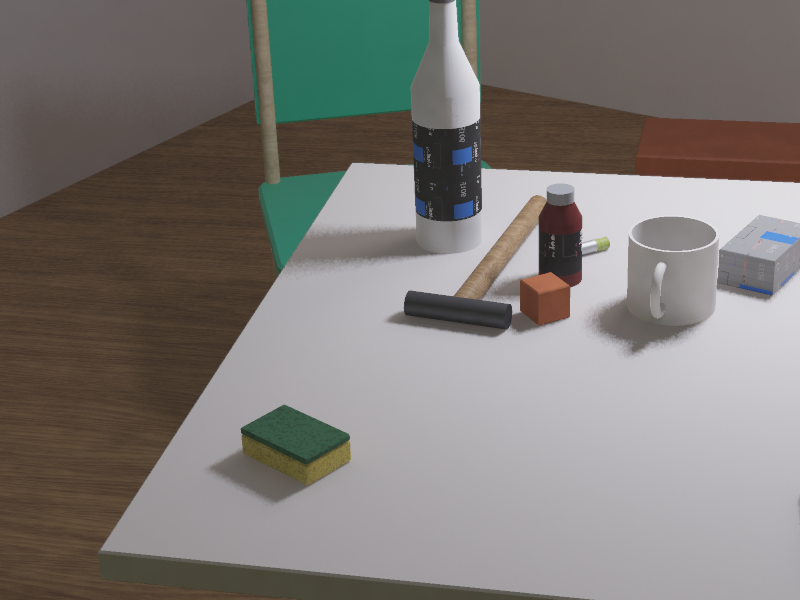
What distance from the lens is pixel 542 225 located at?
1743 millimetres

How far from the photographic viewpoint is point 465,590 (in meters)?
1.296

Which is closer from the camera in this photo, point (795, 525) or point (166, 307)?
point (795, 525)

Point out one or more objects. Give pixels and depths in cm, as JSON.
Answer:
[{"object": "cube", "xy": [545, 298], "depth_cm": 167.7}, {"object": "sponge", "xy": [296, 444], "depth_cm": 144.6}]

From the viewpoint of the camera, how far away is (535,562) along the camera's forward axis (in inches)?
52.05

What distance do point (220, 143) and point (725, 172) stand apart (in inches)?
70.77

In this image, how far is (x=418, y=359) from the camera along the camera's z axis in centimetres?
163.5

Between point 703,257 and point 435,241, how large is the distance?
0.334 m

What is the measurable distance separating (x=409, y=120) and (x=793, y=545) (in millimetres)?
3399

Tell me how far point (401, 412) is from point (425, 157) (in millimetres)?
377

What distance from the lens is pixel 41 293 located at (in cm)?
373.1

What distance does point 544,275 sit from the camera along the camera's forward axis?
170.8 cm

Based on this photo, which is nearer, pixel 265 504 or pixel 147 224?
pixel 265 504

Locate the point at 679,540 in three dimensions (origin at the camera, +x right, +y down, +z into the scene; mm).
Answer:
(229, 197, 1341)

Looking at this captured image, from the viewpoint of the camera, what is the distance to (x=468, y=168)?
1.816m

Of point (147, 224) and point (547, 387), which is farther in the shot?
point (147, 224)

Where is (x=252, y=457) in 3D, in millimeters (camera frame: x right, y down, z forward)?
(-133, 142, 1478)

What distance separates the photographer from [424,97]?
178.0 cm
